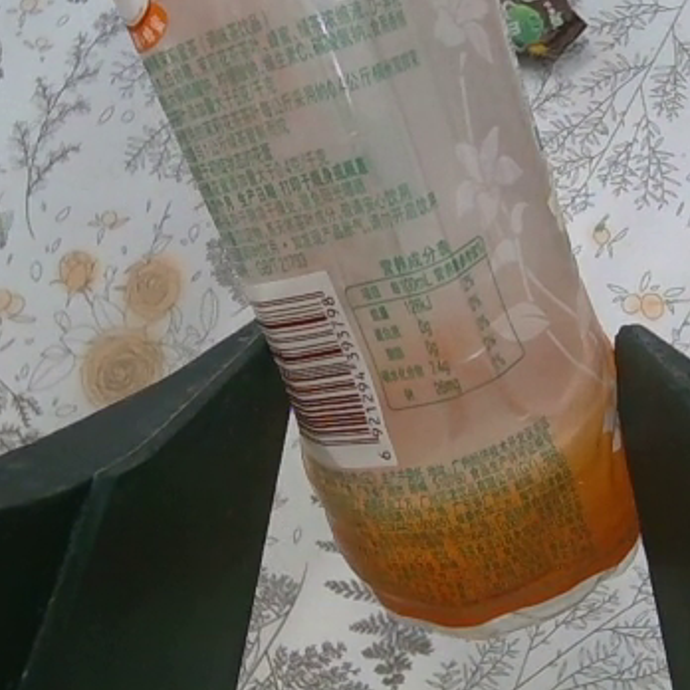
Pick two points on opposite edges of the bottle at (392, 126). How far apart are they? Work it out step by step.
Physical span ≈ 5.2 cm
Endpoints: (208, 210), (517, 70)
Apparent span = √((517 − 208)² + (210 − 70)²) = 339 px
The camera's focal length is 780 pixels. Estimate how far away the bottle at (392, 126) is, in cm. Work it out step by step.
Depth = focal length × physical span ÷ apparent span = 780 × 5.2 ÷ 339 = 12.0 cm
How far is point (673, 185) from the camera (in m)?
0.392
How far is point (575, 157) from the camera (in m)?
0.396
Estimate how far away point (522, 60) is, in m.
0.411
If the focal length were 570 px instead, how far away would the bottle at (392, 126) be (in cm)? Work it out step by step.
Depth = focal length × physical span ÷ apparent span = 570 × 5.2 ÷ 339 = 8.7 cm
